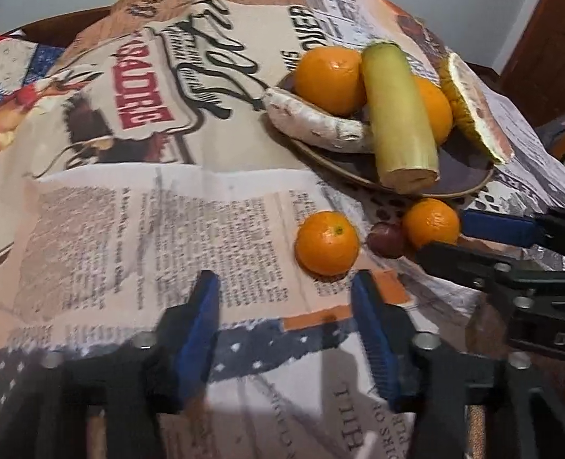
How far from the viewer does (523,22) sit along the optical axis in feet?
4.566

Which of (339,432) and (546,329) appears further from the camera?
(339,432)

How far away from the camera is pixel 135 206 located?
0.531 ft

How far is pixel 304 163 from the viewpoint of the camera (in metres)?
0.211

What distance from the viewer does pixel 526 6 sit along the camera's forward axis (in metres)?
1.302

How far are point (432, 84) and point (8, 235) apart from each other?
0.322m

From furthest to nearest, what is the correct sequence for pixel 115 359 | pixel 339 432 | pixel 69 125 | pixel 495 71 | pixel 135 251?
pixel 495 71, pixel 69 125, pixel 135 251, pixel 339 432, pixel 115 359

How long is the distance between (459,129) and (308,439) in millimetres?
240

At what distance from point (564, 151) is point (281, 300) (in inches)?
57.95

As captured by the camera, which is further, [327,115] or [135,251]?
[327,115]

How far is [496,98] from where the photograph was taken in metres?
0.362

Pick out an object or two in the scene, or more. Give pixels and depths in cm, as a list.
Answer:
- newspaper-print cloth (100, 225): 15.1 cm

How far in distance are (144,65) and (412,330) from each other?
0.277m

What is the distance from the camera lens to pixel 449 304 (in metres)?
0.168

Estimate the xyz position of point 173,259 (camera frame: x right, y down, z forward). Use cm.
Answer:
(-5.3, 1.5, 15.2)

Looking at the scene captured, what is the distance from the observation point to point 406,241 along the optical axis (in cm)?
18.5

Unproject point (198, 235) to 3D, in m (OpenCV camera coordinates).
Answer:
(-0.043, 0.003, 0.165)

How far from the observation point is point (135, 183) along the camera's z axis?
0.169m
